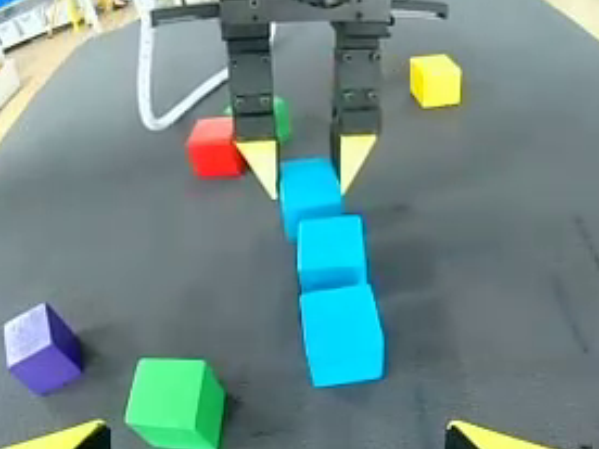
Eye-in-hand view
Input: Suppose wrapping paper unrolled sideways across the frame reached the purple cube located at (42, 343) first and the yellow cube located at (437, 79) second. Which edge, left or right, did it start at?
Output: left
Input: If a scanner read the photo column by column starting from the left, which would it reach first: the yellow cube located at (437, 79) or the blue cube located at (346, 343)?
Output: the blue cube
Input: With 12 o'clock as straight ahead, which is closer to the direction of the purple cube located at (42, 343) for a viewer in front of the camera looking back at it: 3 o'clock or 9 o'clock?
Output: 3 o'clock
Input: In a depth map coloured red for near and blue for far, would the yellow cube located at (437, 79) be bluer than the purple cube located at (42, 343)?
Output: yes
